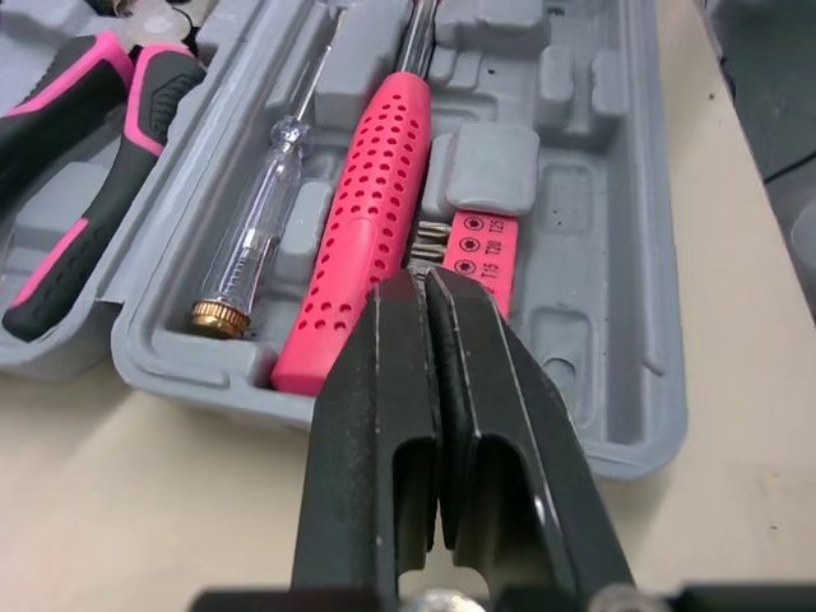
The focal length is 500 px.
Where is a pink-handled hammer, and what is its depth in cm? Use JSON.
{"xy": [358, 230], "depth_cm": 11.9}
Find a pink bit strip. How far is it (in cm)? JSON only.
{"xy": [483, 256], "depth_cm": 11.6}
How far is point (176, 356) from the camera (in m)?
0.106
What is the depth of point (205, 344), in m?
0.107
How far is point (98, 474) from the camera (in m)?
0.116
